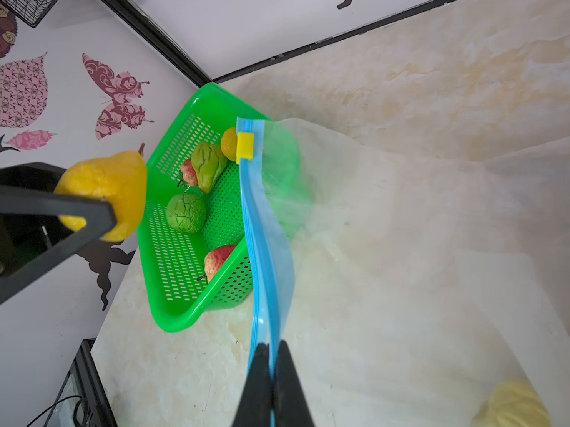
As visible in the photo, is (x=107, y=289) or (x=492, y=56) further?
(x=107, y=289)

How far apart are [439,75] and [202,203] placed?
0.390 metres

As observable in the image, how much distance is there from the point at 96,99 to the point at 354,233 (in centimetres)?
65.8

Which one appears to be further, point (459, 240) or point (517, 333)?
point (459, 240)

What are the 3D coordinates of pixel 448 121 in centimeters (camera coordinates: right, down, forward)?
(17.1, -9.1, 28.1)

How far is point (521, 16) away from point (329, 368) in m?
0.389

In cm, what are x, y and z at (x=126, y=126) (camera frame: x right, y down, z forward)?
(-40.7, -20.9, 63.6)

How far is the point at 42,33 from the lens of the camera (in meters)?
0.499

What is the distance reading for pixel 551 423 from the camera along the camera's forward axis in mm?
176

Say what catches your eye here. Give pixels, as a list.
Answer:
- green mesh basket [176, 260]
- clear crinkly bag [412, 249]

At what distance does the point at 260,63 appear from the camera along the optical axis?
606 mm

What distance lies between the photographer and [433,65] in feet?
1.033

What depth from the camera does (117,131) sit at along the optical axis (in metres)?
0.624

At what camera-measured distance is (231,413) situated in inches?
12.30

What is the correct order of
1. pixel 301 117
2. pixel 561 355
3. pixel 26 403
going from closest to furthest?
1. pixel 561 355
2. pixel 301 117
3. pixel 26 403

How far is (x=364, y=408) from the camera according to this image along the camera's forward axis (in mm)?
236

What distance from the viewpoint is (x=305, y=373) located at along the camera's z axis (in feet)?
0.908

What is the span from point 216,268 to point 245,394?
11.23 inches
